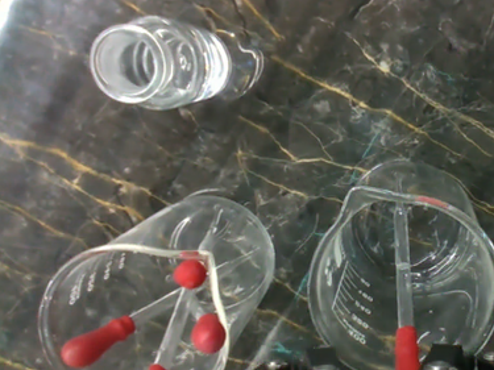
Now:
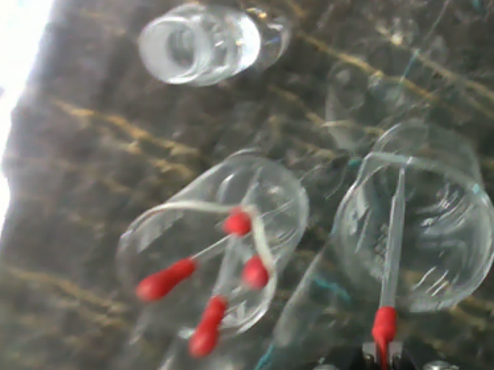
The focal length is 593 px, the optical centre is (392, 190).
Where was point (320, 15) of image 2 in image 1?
[300, 38]
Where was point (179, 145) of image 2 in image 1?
[130, 183]
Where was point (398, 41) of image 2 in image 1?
[386, 69]
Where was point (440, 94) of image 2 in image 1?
[431, 129]
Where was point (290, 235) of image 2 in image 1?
[252, 290]
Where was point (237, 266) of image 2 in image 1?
[186, 326]
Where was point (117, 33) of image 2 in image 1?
[68, 53]
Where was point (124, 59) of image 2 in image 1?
[73, 83]
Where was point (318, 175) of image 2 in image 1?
[288, 221]
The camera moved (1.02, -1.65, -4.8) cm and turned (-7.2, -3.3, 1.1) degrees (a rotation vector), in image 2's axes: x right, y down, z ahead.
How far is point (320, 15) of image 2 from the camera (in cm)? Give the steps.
Same point in image 1: (300, 38)
Lens distortion: small
Without the rotation = (300, 38) rotated by (7.2, 3.3, -1.1) degrees = (328, -41)
Shift in y = -41 - 15 = -56 px
Pixels from centre = -41 - 190 = -231 px
Depth = (focal length * move down - pixels from centre * move ahead) / shift = (593 * (-1.65) - (-231) * (-4.8)) / (-56) = (-978.45 - 1108.8) / (-56) = -2087.25 / (-56) = 37.3 cm
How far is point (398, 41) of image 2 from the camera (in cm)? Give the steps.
Same point in image 1: (386, 69)
Lens distortion: small
Without the rotation = (386, 69) rotated by (7.2, 3.3, -1.1) degrees = (417, -11)
Shift in y = -11 - 41 = -52 px
Pixels from centre = -11 - 190 = -201 px
Depth = (focal length * move down - pixels from centre * move ahead) / shift = (593 * (-1.65) - (-201) * (-4.8)) / (-52) = (-978.45 - 964.8) / (-52) = -1943.25 / (-52) = 37.4 cm
